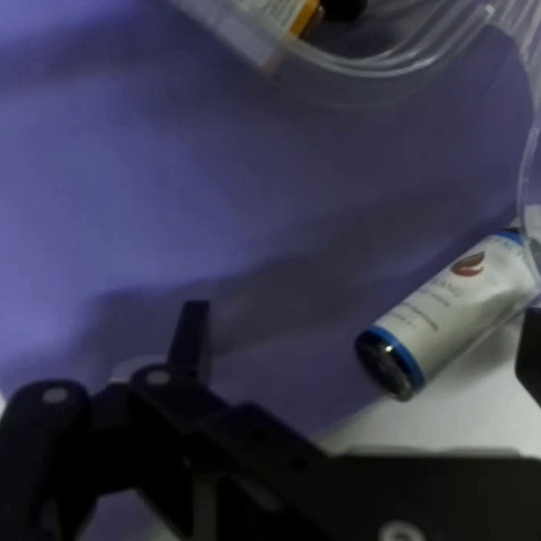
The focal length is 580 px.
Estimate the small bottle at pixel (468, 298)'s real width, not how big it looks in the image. 2.2 centimetres wide.
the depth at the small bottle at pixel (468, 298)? Approximately 16.9 centimetres.
